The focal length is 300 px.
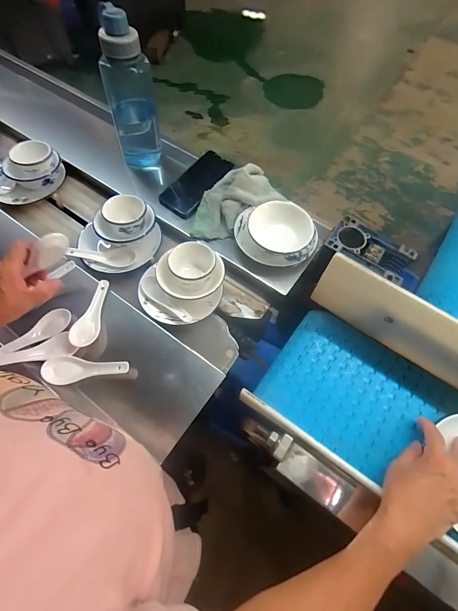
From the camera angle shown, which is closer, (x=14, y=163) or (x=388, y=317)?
(x=388, y=317)

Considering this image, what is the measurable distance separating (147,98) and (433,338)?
660mm

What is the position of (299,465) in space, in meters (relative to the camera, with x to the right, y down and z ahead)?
(0.089, 0.205, 0.384)

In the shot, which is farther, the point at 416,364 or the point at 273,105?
the point at 273,105

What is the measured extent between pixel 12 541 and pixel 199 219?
51.0 centimetres

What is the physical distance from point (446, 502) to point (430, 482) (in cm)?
2.2

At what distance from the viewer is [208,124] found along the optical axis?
209.7 cm

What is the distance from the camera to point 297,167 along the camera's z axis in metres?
1.824

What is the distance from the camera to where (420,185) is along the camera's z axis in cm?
185.1

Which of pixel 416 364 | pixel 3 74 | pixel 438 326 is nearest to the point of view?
pixel 438 326

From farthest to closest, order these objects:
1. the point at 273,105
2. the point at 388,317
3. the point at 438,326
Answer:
the point at 273,105, the point at 388,317, the point at 438,326

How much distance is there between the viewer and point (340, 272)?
419 millimetres

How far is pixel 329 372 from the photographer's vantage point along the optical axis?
1.492ft

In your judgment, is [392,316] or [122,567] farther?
[392,316]

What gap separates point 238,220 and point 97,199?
0.331 metres

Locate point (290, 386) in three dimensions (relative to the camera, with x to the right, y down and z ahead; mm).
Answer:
(92, 121, 451)

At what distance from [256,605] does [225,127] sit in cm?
235.3

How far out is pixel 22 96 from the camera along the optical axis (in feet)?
3.721

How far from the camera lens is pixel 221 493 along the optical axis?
3.431 feet

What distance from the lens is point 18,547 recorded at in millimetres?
168

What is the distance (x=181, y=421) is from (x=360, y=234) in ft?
1.420

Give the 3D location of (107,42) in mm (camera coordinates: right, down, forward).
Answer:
(-195, -423, 483)

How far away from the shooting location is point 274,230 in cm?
53.6
